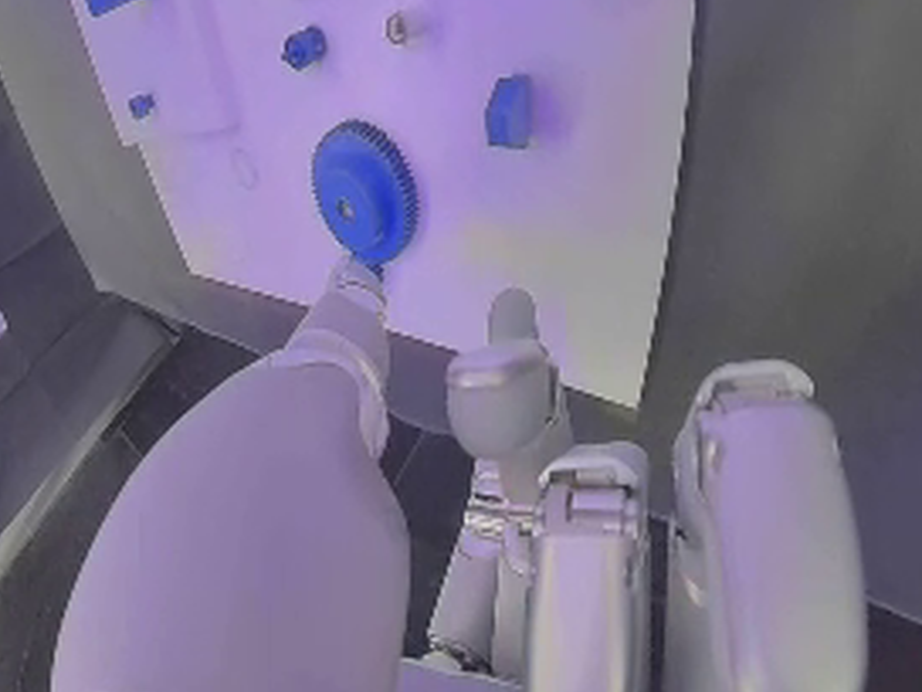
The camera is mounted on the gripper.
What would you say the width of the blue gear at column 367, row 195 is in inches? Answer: 1.8 in
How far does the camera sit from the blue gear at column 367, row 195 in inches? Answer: 8.0 in
